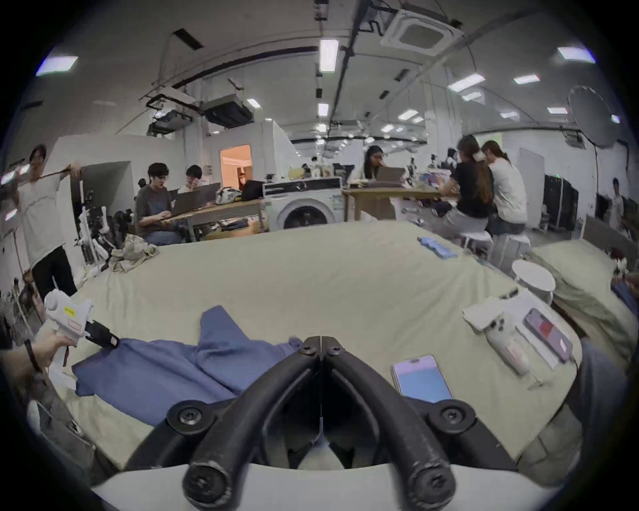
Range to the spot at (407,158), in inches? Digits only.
267.2
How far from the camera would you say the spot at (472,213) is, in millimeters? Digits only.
1059
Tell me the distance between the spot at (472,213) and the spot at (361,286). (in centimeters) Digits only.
124.1
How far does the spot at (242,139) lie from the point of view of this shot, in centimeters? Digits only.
518.1
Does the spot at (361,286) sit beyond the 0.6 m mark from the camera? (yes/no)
No.
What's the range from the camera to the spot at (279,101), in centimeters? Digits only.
606.8
